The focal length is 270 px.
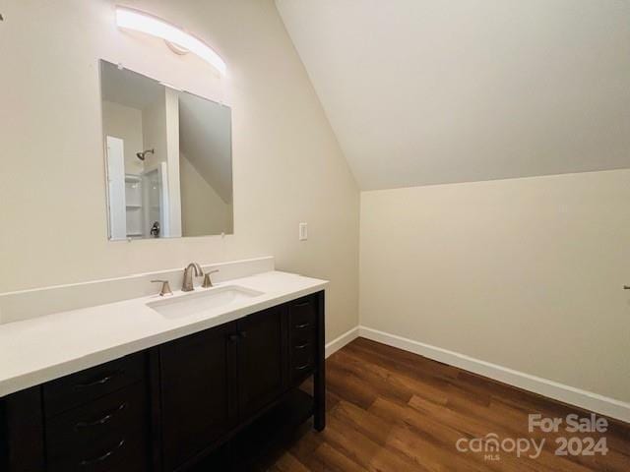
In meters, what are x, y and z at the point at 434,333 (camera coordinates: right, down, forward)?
(1.03, 0.84, 2.28)

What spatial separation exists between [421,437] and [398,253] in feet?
4.52

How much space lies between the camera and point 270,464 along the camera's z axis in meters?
1.31

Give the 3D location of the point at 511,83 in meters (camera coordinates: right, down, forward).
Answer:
(1.10, -0.86, 1.49)

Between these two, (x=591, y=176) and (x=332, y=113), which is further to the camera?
(x=332, y=113)

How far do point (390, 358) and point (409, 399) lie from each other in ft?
1.76

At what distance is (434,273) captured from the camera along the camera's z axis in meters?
2.25

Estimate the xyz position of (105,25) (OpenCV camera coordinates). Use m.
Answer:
(-0.87, -0.88, 1.10)

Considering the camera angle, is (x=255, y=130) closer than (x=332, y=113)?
Yes

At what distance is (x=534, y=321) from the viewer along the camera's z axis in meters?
1.85

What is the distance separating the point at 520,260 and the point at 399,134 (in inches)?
49.4

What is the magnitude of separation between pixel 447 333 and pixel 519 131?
158 centimetres

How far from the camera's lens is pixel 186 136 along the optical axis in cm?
141

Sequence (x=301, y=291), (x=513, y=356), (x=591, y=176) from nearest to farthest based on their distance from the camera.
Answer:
(x=301, y=291)
(x=591, y=176)
(x=513, y=356)

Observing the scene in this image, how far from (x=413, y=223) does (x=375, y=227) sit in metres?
0.37

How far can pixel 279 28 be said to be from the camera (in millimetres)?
1832

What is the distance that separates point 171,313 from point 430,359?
2.09 m

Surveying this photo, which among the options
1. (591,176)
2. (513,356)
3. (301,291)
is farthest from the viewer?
(513,356)

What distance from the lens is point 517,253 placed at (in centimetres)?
188

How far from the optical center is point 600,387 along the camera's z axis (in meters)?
1.63

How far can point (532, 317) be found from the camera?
1.85 meters

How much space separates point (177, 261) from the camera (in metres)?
1.36
